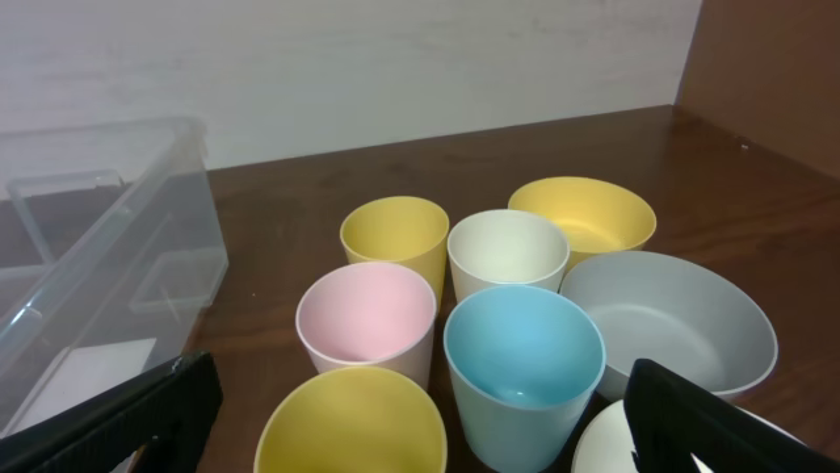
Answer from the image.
Left or right: where is the container near <114, 256> relative to the jaws?

For alignment with the container near <114, 256>, the direction of travel is left.

Is the pink cup near <369, 306> right of the gripper or left of it?

With the gripper as reference, the pink cup near <369, 306> sits to the left.

Along the approach direction, how far is the yellow bowl near <395, 230> past the fingertips?

The gripper's remaining advance to be level with the yellow bowl near <395, 230> is 233 millimetres.

wrist cam says up or down from the gripper's centerline for the yellow cup near <357, 422>?

In the camera picture, the vertical way to aim at the yellow cup near <357, 422> is down.

What side-to-side motion aligns the claw with the yellow bowl near <395, 230>?

Centering the tool tip on the yellow bowl near <395, 230> calls for a sideways translation of 18 millimetres to the left.

Is the blue cup near <523, 342> positioned less than 100 millimetres from the arm's fingertips? True or false?

False.

Which way is the yellow cup near <357, 422>, left or right of the gripper jaws?

For alignment with the yellow cup near <357, 422>, the direction of travel is left.

how far ahead of the gripper tips is the container near <114, 256> along its axis

The forward distance from the fingertips along the tool axis to the container near <114, 256> is 138 millimetres.

